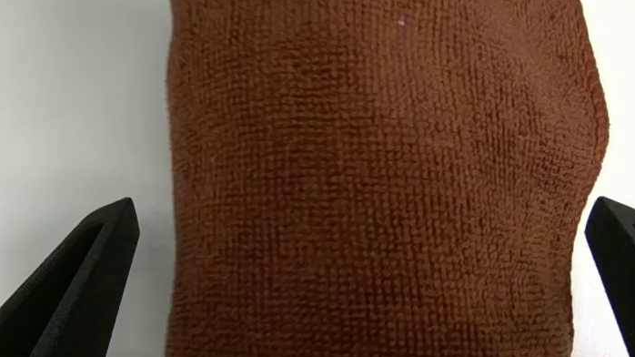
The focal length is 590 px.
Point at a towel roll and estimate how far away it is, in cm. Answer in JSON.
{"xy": [378, 257], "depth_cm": 8.5}
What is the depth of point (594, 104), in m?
0.111
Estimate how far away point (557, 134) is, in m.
0.099
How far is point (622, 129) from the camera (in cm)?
16.3
